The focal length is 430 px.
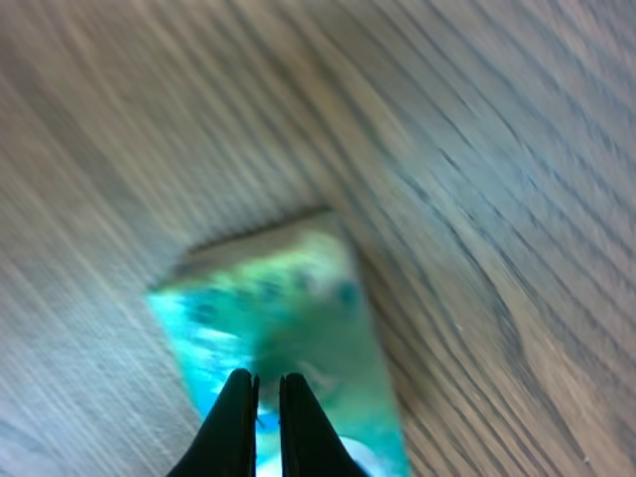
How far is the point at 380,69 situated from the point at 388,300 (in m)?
0.066

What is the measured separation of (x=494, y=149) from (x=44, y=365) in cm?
16.1

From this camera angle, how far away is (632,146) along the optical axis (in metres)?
0.120

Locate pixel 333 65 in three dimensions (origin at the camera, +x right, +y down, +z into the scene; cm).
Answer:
(0.4, -4.8, 11.9)

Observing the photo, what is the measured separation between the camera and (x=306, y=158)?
0.407 ft

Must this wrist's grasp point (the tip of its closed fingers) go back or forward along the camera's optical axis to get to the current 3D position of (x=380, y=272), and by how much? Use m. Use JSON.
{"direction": "forward", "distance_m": 0.035}

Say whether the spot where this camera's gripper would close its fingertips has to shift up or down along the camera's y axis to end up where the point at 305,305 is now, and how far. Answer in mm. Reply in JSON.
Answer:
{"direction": "up", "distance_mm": 18}

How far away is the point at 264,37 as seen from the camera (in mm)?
118

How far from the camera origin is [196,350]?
0.354ft

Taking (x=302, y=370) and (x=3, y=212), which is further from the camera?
(x=3, y=212)

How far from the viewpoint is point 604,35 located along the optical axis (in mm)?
115

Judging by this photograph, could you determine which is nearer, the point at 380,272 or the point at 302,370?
the point at 302,370

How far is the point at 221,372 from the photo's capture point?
4.25 inches

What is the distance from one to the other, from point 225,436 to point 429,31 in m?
0.109

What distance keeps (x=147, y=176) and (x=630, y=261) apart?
0.140m

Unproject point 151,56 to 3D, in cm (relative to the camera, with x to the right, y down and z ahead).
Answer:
(-4.8, -5.3, 12.0)

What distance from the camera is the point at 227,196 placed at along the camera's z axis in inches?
5.01

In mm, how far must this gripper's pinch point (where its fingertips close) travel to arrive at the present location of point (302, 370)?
14

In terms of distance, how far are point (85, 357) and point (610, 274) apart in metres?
0.164

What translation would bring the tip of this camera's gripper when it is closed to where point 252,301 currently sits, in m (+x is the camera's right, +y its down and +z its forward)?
(-0.007, -0.019, 0.010)

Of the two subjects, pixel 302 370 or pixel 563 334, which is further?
pixel 563 334

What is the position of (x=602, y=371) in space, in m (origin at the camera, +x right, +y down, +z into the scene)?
(0.082, 0.039, 0.132)

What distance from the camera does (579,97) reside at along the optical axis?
0.118m

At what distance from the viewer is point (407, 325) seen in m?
0.132

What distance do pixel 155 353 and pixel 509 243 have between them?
114 mm
